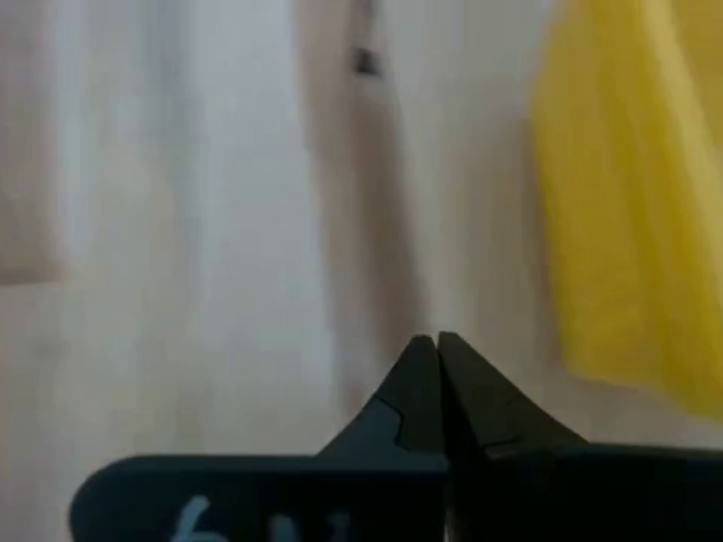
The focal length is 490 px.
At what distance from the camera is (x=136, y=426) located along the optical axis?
0.164m

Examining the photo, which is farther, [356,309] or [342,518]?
[356,309]

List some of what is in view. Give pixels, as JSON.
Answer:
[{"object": "yellow basket", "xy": [675, 226]}]

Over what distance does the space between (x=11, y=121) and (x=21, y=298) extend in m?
0.073

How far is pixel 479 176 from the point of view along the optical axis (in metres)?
0.201

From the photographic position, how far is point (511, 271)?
0.609ft

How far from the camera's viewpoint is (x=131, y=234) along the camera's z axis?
7.23 inches

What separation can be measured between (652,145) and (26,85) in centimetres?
22.3

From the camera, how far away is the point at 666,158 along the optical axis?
0.100 meters

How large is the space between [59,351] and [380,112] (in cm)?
15.2

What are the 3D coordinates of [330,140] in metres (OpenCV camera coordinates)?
(-0.012, -0.054, 0.202)

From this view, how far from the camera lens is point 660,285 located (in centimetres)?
10.4

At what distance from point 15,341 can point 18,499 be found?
0.167 ft

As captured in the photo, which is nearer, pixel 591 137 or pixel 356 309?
pixel 591 137

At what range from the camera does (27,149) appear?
0.190 meters

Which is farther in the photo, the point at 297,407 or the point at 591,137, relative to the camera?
the point at 297,407

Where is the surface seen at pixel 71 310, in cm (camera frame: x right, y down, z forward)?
(-10.1, 1.4, 17.3)

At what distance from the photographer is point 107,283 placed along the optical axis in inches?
6.98
